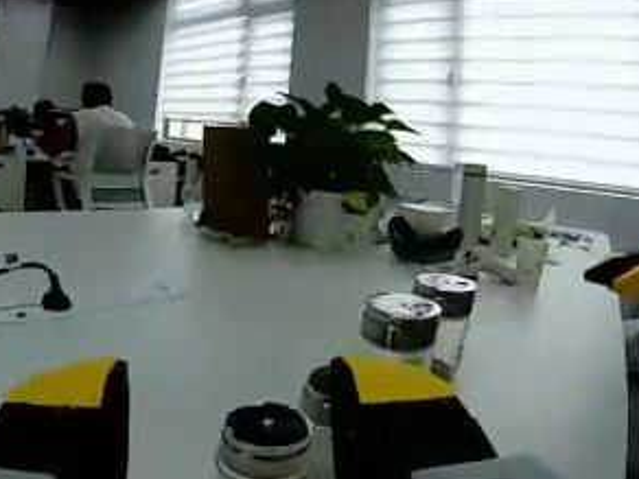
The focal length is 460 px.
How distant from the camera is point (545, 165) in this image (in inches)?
85.10

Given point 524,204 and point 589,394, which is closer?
point 589,394

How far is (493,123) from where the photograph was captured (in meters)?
2.30

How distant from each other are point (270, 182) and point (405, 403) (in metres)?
0.95

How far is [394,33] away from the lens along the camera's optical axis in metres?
2.59

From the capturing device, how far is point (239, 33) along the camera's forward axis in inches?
134.86

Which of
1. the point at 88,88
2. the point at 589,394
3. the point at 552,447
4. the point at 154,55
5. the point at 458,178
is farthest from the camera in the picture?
the point at 154,55

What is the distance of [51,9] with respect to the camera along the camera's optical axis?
4.12 meters

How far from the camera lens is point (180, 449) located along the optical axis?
0.30 meters

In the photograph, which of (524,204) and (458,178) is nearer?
(458,178)

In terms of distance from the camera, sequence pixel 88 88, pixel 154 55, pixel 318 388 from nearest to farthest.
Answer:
1. pixel 318 388
2. pixel 88 88
3. pixel 154 55

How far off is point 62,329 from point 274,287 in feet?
1.12

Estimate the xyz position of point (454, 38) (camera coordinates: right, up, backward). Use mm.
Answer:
(804, 1092, -2361)

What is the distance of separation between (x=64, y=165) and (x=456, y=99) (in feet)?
7.80

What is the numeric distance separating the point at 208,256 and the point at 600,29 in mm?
2215

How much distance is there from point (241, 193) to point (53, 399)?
0.97 meters

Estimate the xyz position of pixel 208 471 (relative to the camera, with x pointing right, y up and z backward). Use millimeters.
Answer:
(-67, -161, -281)

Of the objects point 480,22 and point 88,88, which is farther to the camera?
point 88,88

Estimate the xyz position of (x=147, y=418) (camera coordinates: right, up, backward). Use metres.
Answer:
(-0.126, -0.145, -0.324)

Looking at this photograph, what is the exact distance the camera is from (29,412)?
0.07m

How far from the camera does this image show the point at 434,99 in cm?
249.8

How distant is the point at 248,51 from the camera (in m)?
3.38

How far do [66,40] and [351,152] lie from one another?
502.7 cm
